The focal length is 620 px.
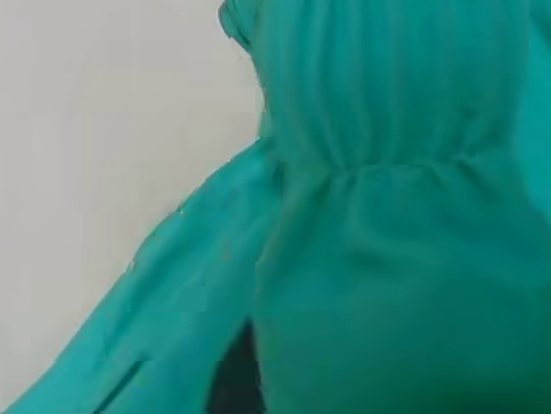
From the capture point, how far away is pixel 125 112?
0.256 meters

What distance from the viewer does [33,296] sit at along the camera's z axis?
239 mm

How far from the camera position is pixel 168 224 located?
7.17 inches

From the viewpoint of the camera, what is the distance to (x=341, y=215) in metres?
0.070

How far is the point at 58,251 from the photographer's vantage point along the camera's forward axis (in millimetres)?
243

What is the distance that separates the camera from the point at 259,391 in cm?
6.7

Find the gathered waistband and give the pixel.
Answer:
[391, 125]

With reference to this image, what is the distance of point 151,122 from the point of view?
248mm

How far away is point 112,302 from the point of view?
0.595 ft
